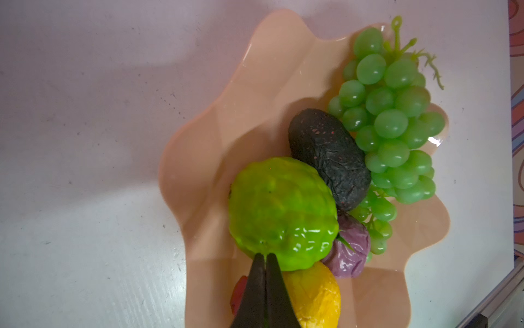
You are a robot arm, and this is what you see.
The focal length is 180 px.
Toward the dark avocado seen at (322, 145), the scalloped peach-pink plastic bowl seen at (286, 78) needs a camera-frame move of 0.027 metres to the right, 0.050 metres down and 0.004 metres back.
To be in the horizontal centre of the wrist-camera image, the purple ball seen at (344, 260) would need to be nudged to the left.
Measured along the camera's axes, the move that sends the purple ball seen at (344, 260) to where the yellow fruit seen at (312, 285) is comes to 0.032 metres to the left, 0.004 metres down and 0.023 metres back.
The answer for where the bumpy lime-green ball seen at (282, 207) is vertically in the image relative to the dark avocado is down.
